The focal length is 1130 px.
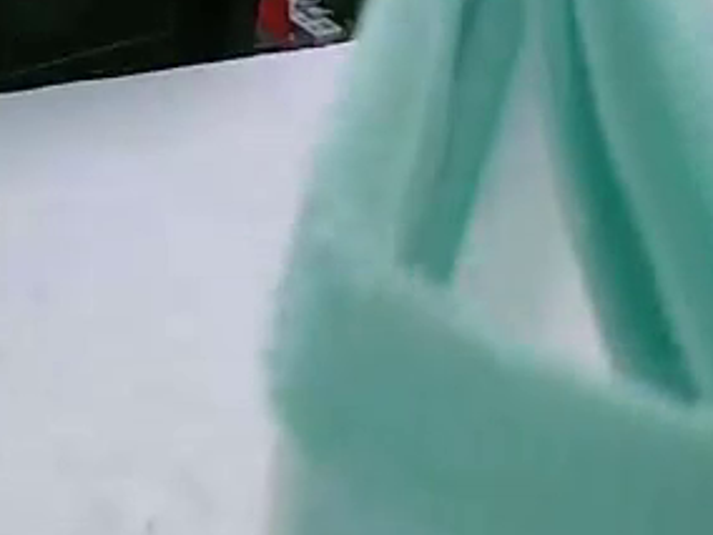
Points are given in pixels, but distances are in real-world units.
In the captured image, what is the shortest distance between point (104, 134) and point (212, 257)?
0.301 feet

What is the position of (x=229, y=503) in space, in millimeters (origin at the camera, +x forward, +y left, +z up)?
(309, 35, -65)

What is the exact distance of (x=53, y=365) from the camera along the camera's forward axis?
0.35m

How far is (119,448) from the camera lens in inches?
12.68

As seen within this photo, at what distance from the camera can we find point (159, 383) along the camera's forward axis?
13.59 inches

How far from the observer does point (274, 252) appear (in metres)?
0.40

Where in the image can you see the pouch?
[596,463]

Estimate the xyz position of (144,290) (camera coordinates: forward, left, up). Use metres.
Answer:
(0.380, 0.072, -0.007)

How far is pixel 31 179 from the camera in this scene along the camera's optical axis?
42.7cm

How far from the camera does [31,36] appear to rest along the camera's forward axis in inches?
25.65

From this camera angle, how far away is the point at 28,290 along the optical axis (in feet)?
1.23

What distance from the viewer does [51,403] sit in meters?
0.34
